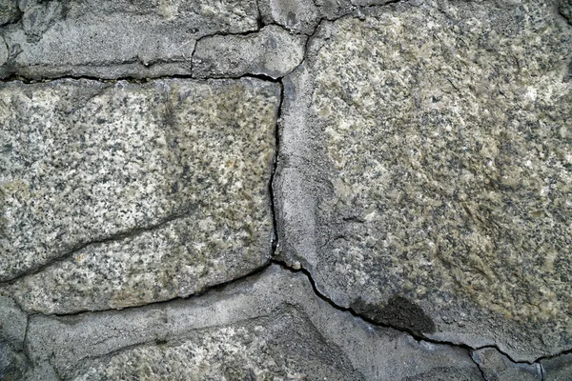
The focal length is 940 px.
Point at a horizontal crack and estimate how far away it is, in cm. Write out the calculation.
Position in the image: (164, 302)
Opposite edges: (29, 315), (271, 264)
Apparent span = √((271 − 29)² + (315 − 264)²) = 247 px
True span ≈ 23.7 cm
Depth = focal length × true span ÷ apparent span = 940 × 23.7 ÷ 247 = 90.2 cm
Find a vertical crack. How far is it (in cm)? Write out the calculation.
Position in the image: (274, 171)
Opposite edges: (272, 255), (281, 78)
Apparent span = √((281 − 272)² + (255 − 78)²) = 177 px
True span ≈ 16.8 cm
Depth = focal length × true span ÷ apparent span = 940 × 16.8 ÷ 177 = 89.2 cm
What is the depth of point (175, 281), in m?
0.890
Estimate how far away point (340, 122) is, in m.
0.867
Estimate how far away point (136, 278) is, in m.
0.884
